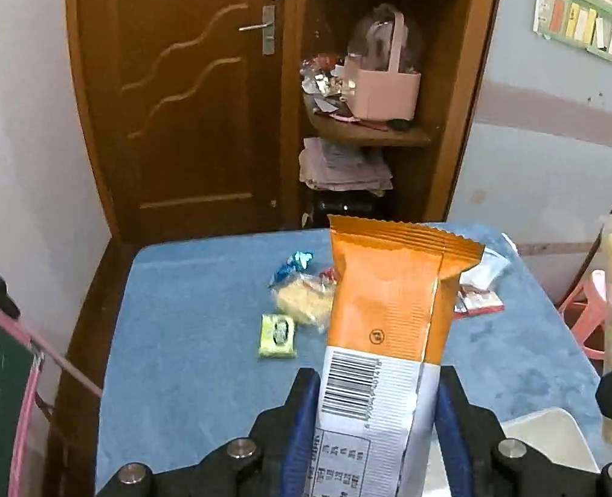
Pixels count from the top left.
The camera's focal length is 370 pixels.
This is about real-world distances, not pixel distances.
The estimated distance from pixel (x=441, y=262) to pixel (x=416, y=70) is 95.4 centimeters.
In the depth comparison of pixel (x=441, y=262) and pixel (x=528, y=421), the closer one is pixel (x=441, y=262).
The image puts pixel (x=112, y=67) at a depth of 118.1 centimeters.
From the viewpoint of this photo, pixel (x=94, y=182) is 143.9 centimeters away.
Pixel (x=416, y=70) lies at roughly 89.2 centimeters from the camera.
